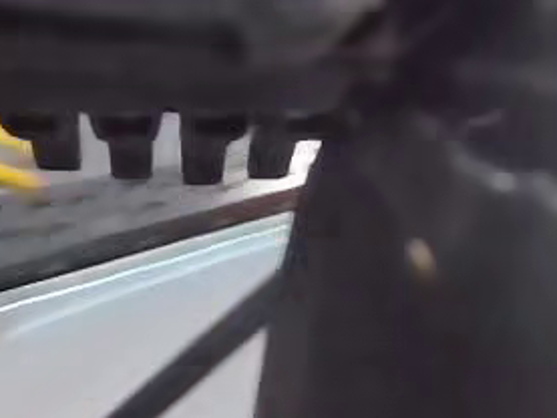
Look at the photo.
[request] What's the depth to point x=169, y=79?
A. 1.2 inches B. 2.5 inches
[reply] B
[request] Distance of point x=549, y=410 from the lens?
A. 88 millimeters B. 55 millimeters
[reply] B
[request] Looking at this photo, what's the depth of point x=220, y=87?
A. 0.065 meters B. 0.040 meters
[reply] A
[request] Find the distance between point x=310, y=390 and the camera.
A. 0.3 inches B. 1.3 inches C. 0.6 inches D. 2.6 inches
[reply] D
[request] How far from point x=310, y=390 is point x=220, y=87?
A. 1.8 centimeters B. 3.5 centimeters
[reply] B
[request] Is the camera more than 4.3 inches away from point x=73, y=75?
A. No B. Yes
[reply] A
